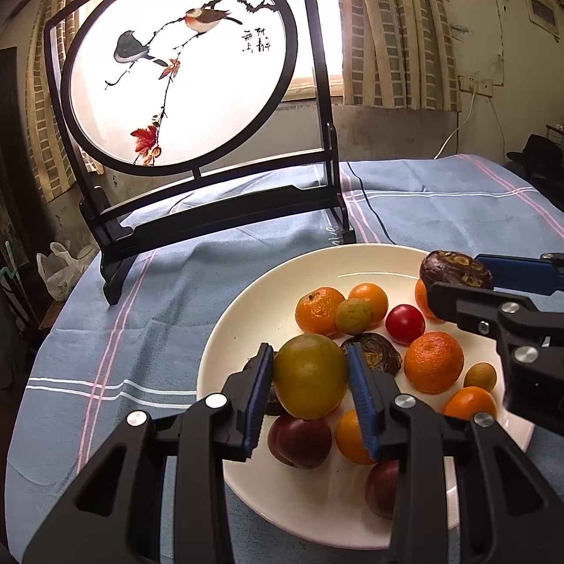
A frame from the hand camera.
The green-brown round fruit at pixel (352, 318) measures 3 centimetres across.
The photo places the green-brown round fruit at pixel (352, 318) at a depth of 19 centimetres.
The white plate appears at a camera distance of 12 centimetres.
